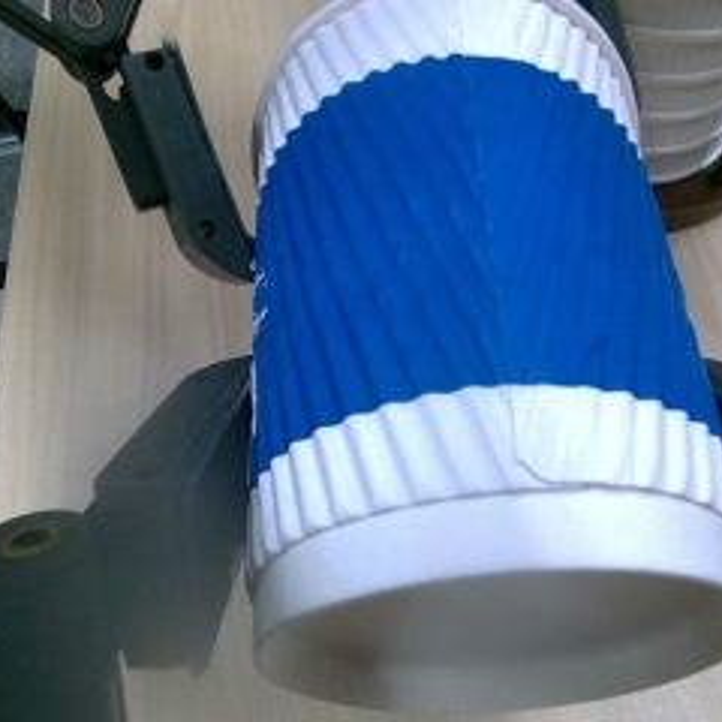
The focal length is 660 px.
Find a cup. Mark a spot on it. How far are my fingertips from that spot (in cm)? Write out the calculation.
Where the fingertips would meet: at (459, 398), depth ≈ 11.2 cm
Cup: at (464, 254), depth ≈ 7.2 cm
Ahead = object depth − fingertip depth = 7.2 − 11.2 = -4.0 cm
Right of the fingertips ≈ -0.3 cm
Down from the fingertips ≈ -1.8 cm
Total distance = √(ahead² + right² + down²) = √((-4.0)² + (-0.3)² + (-1.8)²) = 4.4 cm
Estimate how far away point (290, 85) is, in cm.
9.9
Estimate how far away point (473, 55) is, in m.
0.09
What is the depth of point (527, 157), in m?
0.08
